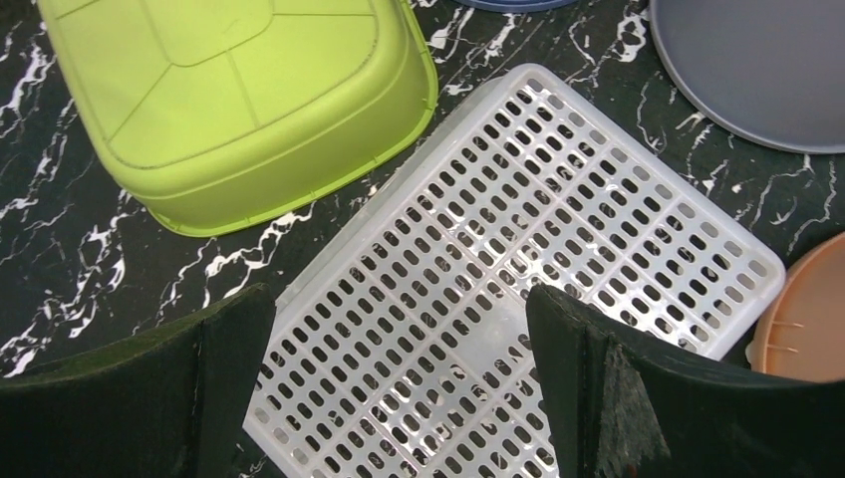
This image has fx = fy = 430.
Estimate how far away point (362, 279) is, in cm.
25.2
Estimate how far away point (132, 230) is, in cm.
37.2
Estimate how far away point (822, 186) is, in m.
0.330
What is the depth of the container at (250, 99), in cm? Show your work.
Actual size ≈ 25.2 cm
Edge pixels: (82, 118), (429, 118)
Size in the image = 429 - 82 = 347 px
Distance from the camera = focal length · actual size / size in the image = 430 · 25.2 / 347 = 31.2 cm
